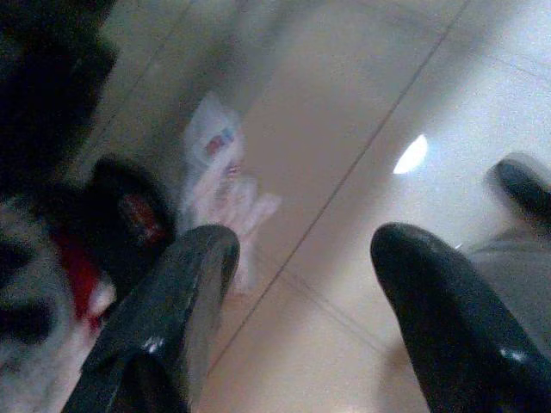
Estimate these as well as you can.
Is the spot at pixel (431,295) further back in the scene than the spot at pixel (201,70)?
A) No B) Yes
Answer: A
Let me know the depth of the spot at pixel (313,286).
A) 37.7 inches B) 26.3 inches C) 53.9 inches
Answer: B
the depth at the spot at pixel (159,89)?
A) 6.6 inches B) 34.1 inches C) 11.5 inches D) 19.8 inches
Answer: B
What's nearer the camera in this picture, the spot at pixel (459,207) or the spot at pixel (439,343)?
A) the spot at pixel (439,343) B) the spot at pixel (459,207)
Answer: A
Let me know the depth of the spot at pixel (200,285).
A) 25.3 inches B) 2.6 inches C) 11.9 inches D) 5.6 inches
Answer: B
Could you tell me how far apart the spot at pixel (431,295) and the spot at pixel (159,89) really are?
A) 68.1 inches B) 129.6 inches C) 246.6 inches D) 35.8 inches
Answer: D
how far apart the spot at pixel (313,286) and the spot at pixel (459,207)
A) 16.6 inches B) 8.2 inches C) 11.7 inches
Answer: C
